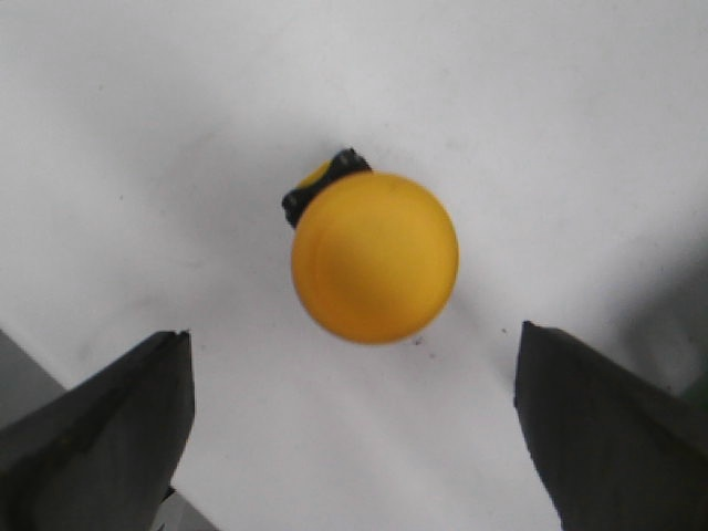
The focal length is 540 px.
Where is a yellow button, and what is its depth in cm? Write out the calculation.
Location: (374, 246)
Edges: (374, 173), (374, 342)
Span in pixels = 342 - 173 = 169 px
Physical span ~ 3.8 cm
Depth = focal length * physical span / span in pixels = 540 * 3.8 / 169 = 12.1 cm
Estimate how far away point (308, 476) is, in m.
0.211
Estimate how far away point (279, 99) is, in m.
0.184
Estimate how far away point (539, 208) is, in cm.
20.2
